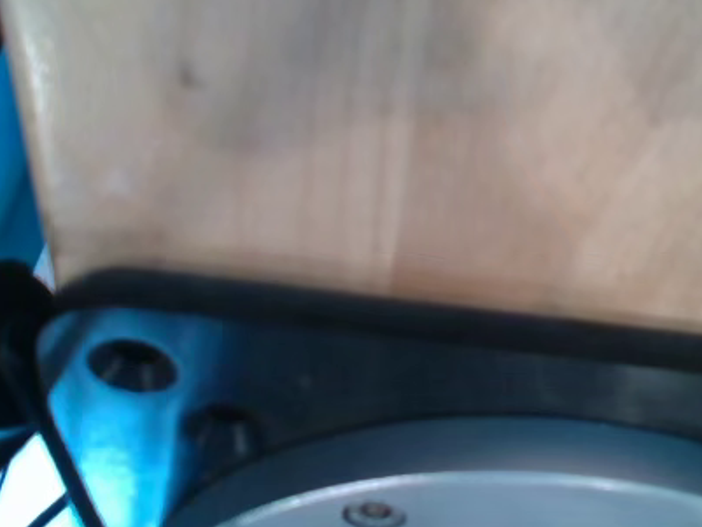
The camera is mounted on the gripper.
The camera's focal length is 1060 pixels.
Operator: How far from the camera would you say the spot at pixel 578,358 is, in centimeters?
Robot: about 13.4 centimeters
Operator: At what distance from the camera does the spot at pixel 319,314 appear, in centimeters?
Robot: about 13.5 centimeters
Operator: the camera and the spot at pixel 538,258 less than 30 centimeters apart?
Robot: yep
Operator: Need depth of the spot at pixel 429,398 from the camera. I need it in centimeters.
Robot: about 14.1 centimeters
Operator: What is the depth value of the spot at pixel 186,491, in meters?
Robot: about 0.160 meters
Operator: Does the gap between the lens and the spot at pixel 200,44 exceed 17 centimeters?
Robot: nope
